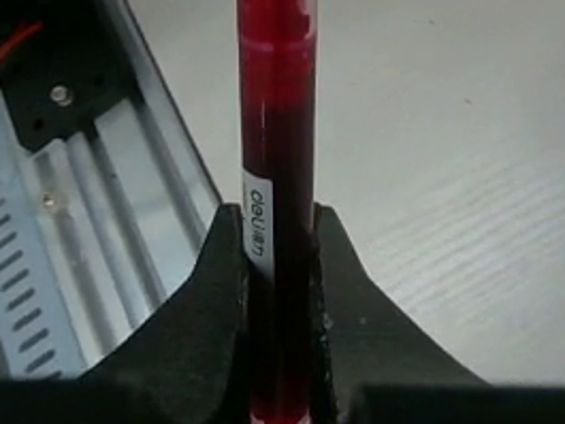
| the red pen at x=280, y=7 distance to camera | 0.093 meters |
| the spot at pixel x=408, y=154 → the red pen at x=280, y=7 length | 0.265 meters |
| measured depth of the spot at pixel x=493, y=162 | 0.337 meters |
| the spot at pixel x=160, y=175 camera depth | 0.400 meters |
| camera depth of the spot at pixel x=408, y=154 | 0.353 meters |
